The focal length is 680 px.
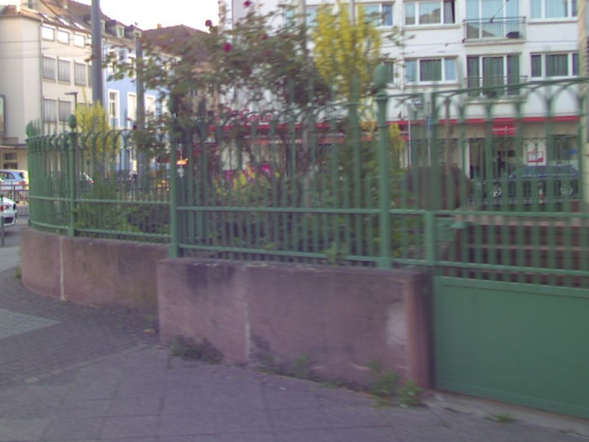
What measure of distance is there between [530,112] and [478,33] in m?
33.1

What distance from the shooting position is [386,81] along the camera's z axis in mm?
4158

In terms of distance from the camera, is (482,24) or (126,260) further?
(482,24)

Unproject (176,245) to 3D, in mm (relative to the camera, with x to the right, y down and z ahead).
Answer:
(-1023, 211, 5859)

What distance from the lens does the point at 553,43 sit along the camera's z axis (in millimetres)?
3651

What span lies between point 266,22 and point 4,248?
9.42 meters

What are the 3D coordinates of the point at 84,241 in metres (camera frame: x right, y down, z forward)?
(-2.03, 0.20, 6.42)

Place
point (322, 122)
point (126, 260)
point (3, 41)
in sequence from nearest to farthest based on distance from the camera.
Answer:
1. point (322, 122)
2. point (126, 260)
3. point (3, 41)

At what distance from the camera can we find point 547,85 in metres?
3.66

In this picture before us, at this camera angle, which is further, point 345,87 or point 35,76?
point 35,76

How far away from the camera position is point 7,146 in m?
46.6

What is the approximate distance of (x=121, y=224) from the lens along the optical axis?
7.30 m

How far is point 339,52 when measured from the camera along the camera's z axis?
470cm

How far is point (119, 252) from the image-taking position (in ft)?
20.1

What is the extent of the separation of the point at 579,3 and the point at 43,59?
43669 millimetres

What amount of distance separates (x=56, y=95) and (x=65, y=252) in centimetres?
4663

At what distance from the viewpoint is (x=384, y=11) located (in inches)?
183

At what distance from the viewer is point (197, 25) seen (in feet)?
16.0

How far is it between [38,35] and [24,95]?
15.3 ft

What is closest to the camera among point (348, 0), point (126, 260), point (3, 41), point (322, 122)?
point (348, 0)

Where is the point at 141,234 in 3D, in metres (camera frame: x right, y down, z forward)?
(-1.40, 0.12, 6.13)

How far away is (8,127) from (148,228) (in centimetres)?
4372

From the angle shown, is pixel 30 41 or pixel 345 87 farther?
pixel 30 41
